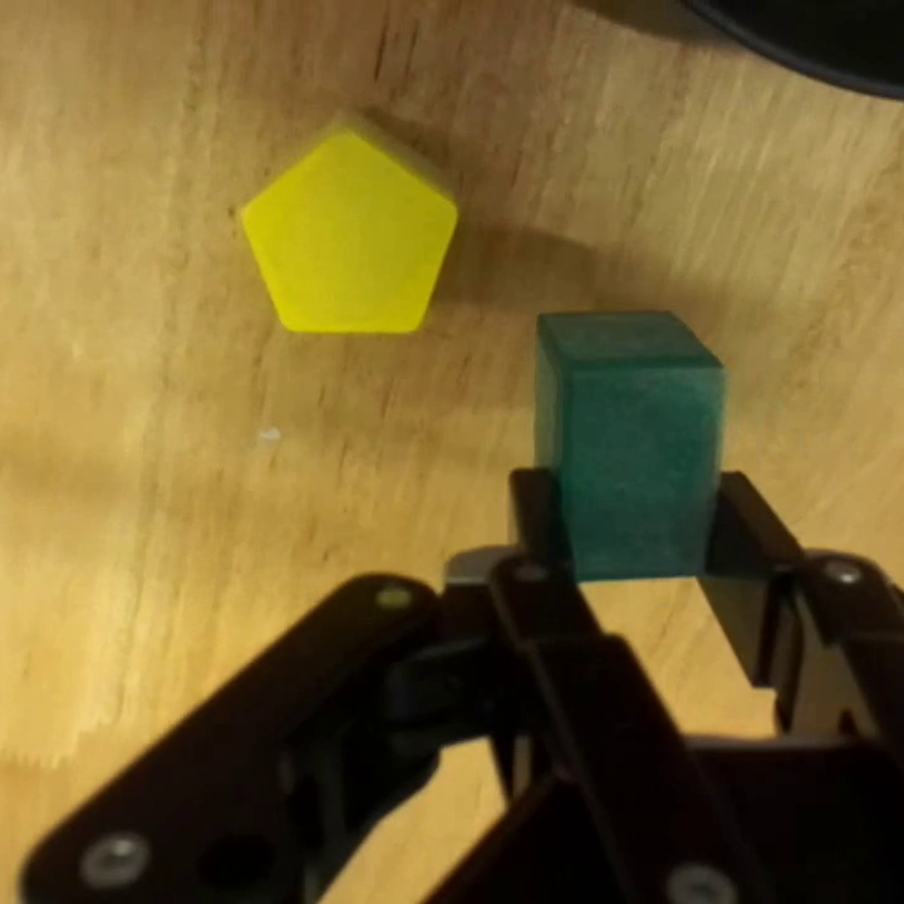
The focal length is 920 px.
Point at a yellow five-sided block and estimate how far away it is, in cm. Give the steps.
Position in the image: (348, 230)
Edges: (288, 169), (423, 318)
Size in the image = sqrt((423 - 288)^2 + (318 - 169)^2) = 201 px
True size: about 3.6 cm
Depth = focal length * true size / size in the image = 920 * 3.6 / 201 = 16.5 cm
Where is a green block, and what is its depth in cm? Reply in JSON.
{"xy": [640, 452], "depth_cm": 15.9}
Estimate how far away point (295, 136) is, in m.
0.201
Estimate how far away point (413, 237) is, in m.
0.171
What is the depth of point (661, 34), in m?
0.197
